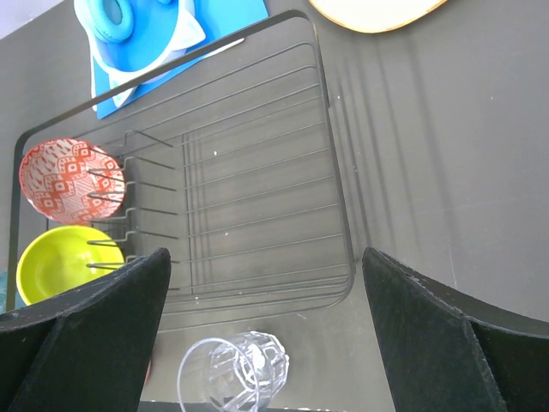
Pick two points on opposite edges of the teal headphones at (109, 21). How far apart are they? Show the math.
Actual size: about 7.4 cm
Edge pixels: (81, 21), (133, 21)
Size in pixels = 133 - 81 = 52 px
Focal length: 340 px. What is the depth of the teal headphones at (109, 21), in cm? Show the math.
Depth = focal length * actual size / size in pixels = 340 * 7.4 / 52 = 48.4 cm
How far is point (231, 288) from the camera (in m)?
0.40
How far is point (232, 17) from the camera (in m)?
0.45
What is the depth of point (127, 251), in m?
0.47
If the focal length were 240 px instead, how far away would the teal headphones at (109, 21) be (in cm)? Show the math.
Depth = focal length * actual size / size in pixels = 240 * 7.4 / 52 = 34.2 cm
